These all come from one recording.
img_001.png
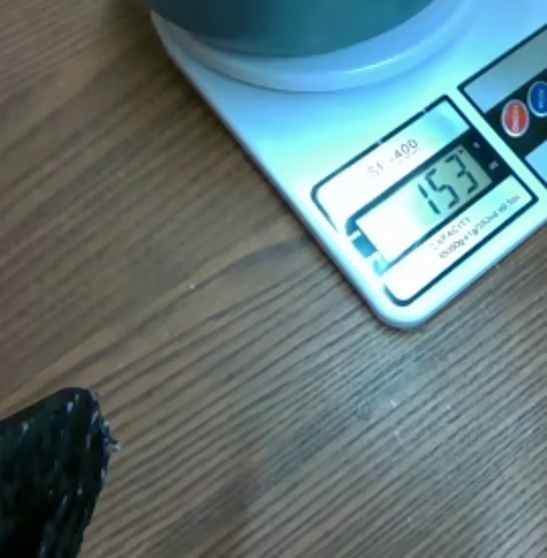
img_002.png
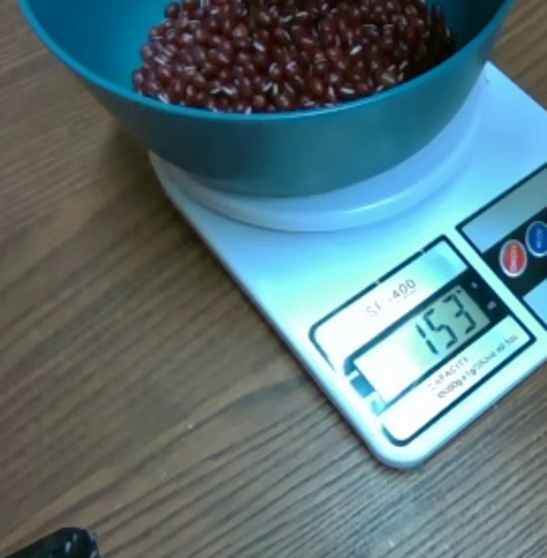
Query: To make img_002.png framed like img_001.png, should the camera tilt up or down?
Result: down
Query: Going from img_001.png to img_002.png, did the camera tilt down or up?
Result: up
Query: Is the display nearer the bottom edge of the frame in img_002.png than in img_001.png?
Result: yes
